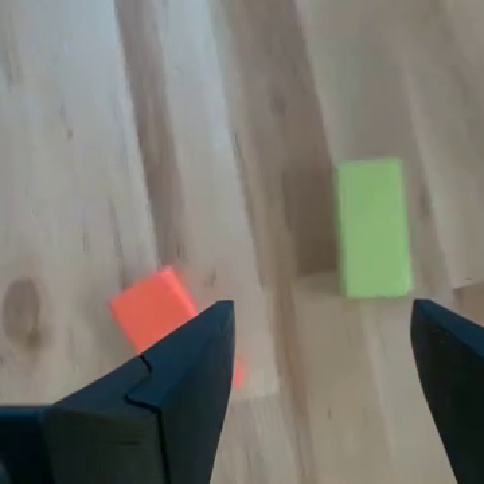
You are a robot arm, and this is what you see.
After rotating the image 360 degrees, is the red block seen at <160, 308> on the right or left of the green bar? Left
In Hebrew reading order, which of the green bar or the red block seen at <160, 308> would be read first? The green bar
